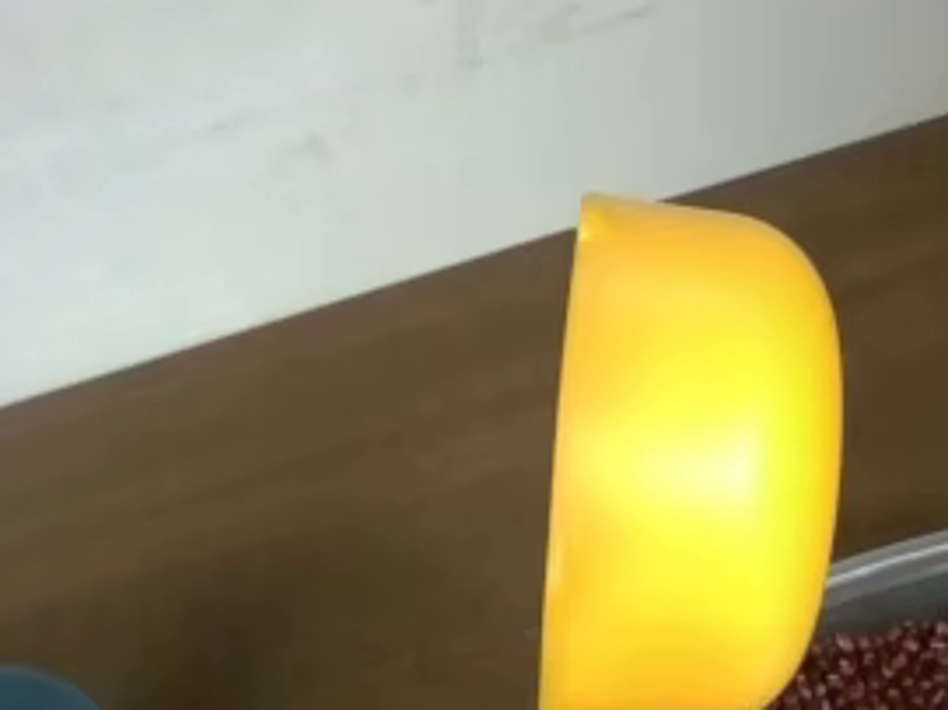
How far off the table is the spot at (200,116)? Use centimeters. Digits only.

13.5

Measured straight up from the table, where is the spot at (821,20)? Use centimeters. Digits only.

8.0

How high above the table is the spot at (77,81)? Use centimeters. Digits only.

17.1

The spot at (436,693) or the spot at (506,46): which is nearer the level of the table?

spot at (436,693)

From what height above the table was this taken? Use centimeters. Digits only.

42.4

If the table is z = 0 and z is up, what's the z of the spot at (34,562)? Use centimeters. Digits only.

0.0

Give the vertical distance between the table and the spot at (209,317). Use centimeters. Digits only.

1.8

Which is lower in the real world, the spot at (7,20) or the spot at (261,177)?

spot at (261,177)

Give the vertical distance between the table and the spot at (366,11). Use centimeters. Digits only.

15.8

